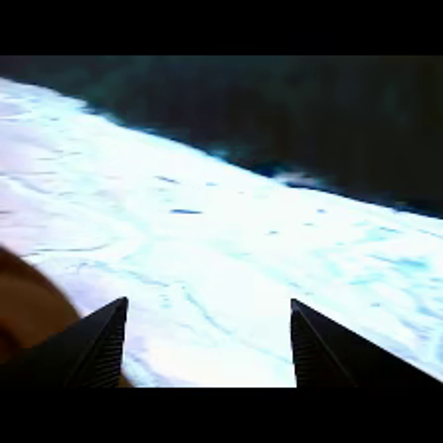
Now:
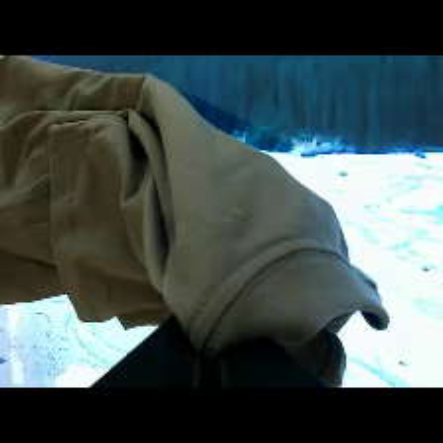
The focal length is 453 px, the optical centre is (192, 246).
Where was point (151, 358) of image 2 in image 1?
on the gripper
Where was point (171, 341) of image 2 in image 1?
on the gripper
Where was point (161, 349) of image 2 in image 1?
on the gripper
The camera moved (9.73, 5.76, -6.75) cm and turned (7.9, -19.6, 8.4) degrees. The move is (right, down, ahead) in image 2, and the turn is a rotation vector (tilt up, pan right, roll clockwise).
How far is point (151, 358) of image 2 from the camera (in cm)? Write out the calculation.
Same point in image 1: it moves with the camera, so can't triangulate
Depth by eye: about 11.2 cm
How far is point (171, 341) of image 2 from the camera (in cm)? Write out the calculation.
Same point in image 1: it moves with the camera, so can't triangulate
Depth by eye: about 12.3 cm
